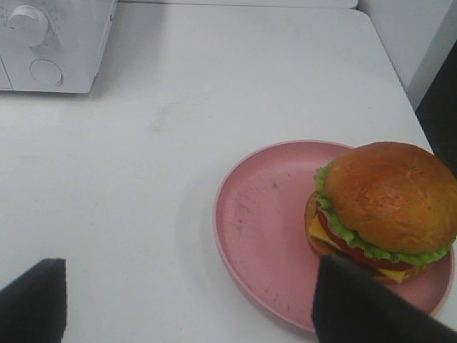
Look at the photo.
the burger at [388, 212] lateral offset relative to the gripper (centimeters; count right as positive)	14.4
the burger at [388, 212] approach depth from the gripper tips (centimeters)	17.3
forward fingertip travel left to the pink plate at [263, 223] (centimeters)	26.0
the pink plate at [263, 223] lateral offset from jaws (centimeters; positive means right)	7.4
